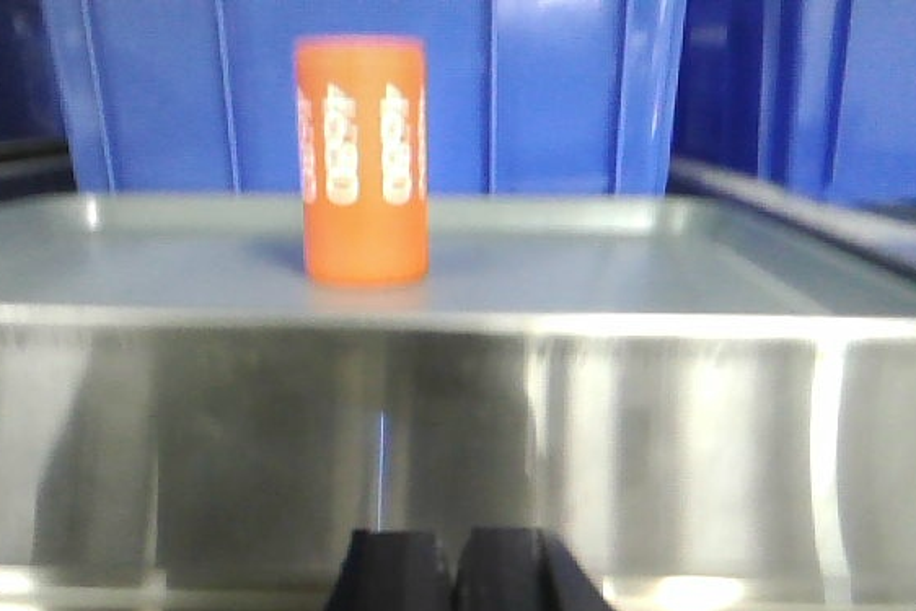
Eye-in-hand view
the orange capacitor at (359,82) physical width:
1.7 inches
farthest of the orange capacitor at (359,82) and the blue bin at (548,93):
the blue bin
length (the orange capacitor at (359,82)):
3.2 inches
